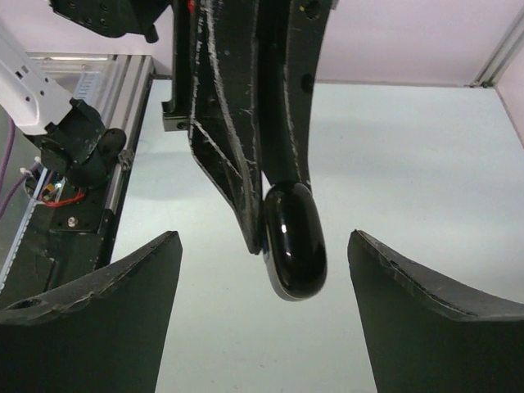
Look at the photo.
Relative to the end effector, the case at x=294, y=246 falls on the right.
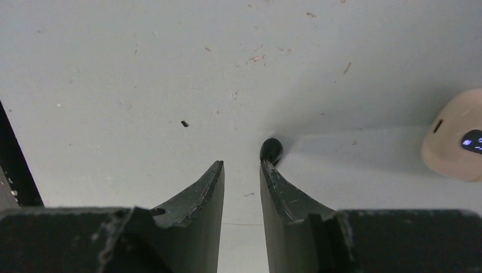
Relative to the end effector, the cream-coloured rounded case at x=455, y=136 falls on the right.
